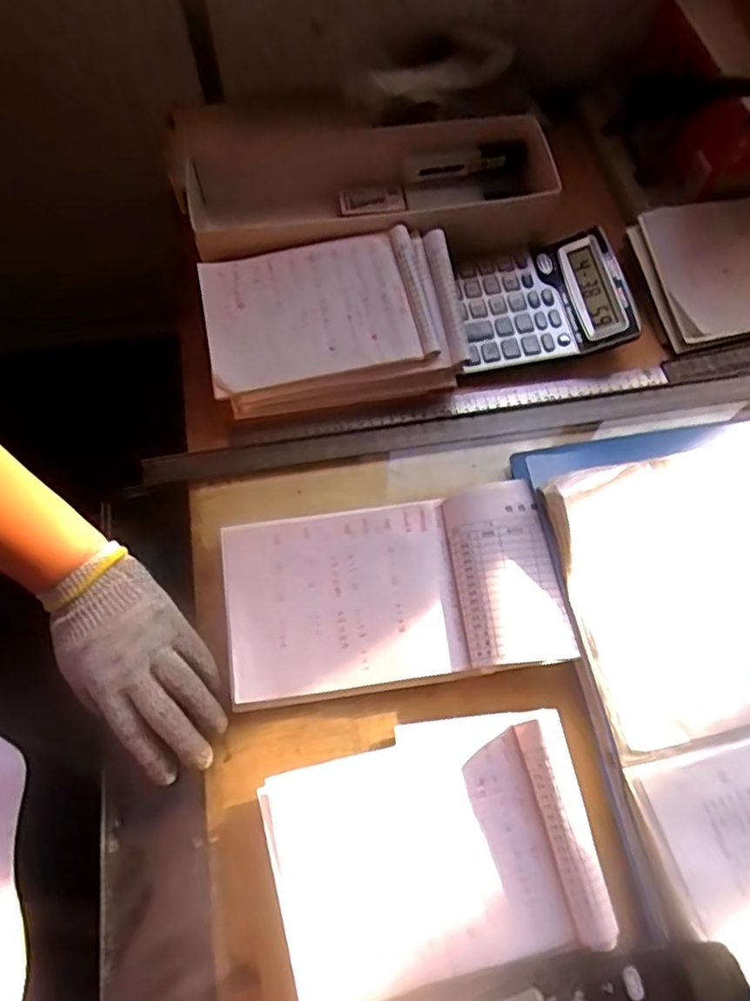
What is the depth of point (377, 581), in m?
0.47
